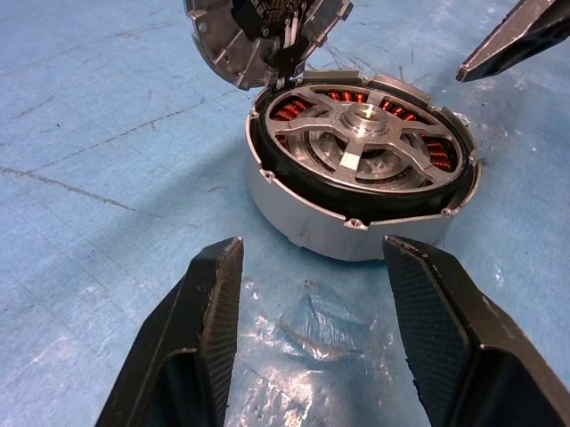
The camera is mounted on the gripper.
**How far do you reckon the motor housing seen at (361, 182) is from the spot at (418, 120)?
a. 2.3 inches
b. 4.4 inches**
a

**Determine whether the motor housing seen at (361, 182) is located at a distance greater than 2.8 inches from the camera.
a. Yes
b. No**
a

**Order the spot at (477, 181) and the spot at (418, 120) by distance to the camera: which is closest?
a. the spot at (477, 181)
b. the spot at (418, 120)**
a

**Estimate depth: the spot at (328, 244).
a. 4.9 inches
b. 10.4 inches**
a

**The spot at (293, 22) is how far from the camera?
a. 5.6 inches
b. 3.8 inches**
a

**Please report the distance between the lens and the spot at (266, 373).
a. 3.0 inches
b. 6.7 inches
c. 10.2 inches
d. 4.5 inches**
d

